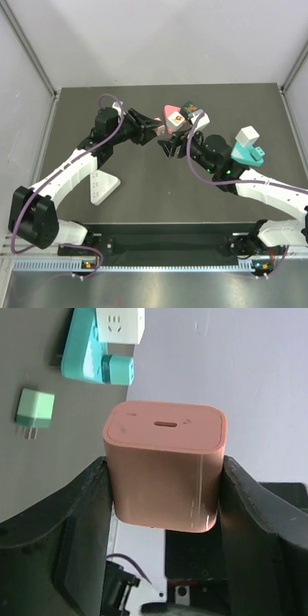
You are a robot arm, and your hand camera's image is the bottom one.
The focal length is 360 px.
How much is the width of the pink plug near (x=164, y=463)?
3.8 cm
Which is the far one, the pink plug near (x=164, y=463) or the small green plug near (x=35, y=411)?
the small green plug
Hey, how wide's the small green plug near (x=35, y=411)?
4.2 cm
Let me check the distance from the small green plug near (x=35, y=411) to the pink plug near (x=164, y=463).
34.5 cm
